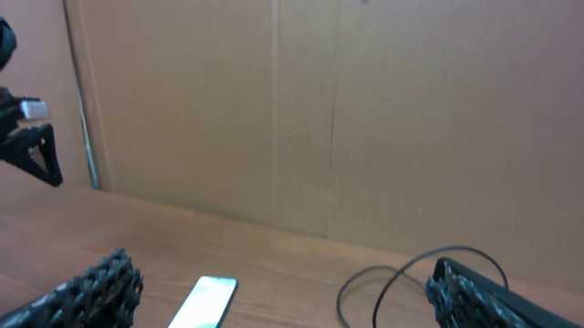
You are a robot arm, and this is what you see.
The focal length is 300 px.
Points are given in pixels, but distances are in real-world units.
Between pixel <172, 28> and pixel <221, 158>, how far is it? 14.0 inches
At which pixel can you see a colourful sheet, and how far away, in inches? colourful sheet not found
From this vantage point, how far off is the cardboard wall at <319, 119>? 25.5 inches
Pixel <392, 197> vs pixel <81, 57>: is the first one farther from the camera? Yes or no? no
